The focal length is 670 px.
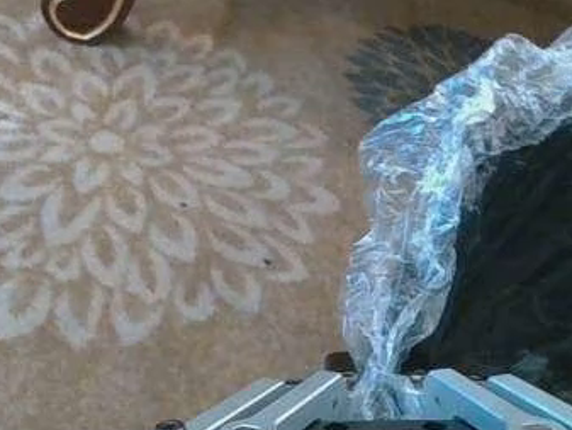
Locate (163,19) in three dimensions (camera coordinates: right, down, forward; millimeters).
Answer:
(-149, -240, 836)

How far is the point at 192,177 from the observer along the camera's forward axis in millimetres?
672

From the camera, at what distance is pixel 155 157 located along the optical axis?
67.9cm

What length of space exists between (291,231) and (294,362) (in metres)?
0.141

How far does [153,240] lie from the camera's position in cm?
61.0

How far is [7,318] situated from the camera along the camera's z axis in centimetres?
52.7

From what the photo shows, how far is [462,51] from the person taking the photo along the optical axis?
3.192 feet

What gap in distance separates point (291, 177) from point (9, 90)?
29.5cm

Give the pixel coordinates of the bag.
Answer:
(503, 118)

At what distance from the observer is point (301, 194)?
688 mm

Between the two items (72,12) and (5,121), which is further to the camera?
(72,12)

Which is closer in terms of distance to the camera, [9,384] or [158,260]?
[9,384]

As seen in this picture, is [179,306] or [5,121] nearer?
[179,306]

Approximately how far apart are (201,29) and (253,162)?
234 mm

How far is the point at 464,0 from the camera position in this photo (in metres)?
1.090

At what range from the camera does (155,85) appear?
75.0 centimetres

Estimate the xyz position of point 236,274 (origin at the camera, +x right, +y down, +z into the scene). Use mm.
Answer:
(-43, 53, 606)

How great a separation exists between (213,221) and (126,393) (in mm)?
188
